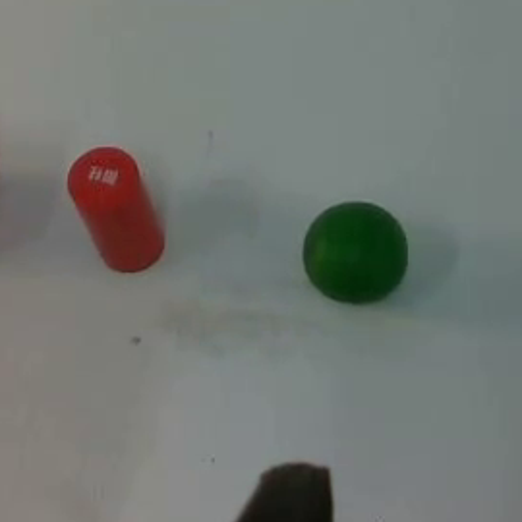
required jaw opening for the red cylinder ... 2.8 centimetres.
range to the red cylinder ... 47.2 centimetres.
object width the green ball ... 4.3 centimetres.
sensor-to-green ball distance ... 48.3 centimetres.
